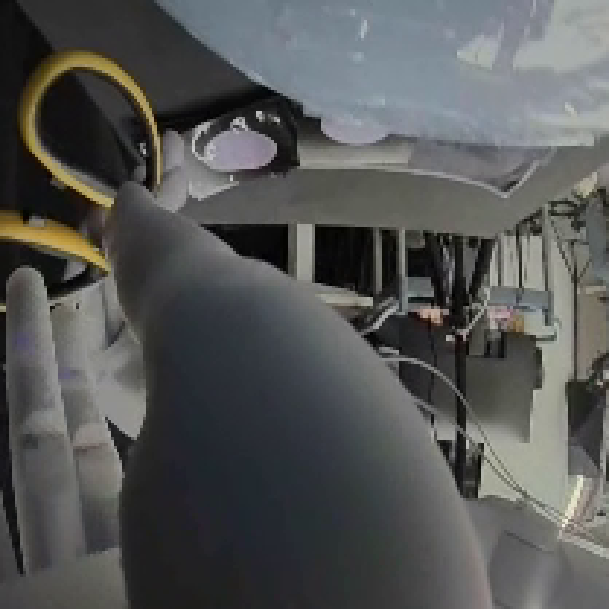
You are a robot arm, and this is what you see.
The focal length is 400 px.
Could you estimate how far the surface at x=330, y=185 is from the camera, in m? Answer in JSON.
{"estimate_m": 0.576}
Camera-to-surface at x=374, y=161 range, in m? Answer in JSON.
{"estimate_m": 0.489}
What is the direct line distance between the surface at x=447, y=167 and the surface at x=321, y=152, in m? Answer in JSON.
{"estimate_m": 0.166}
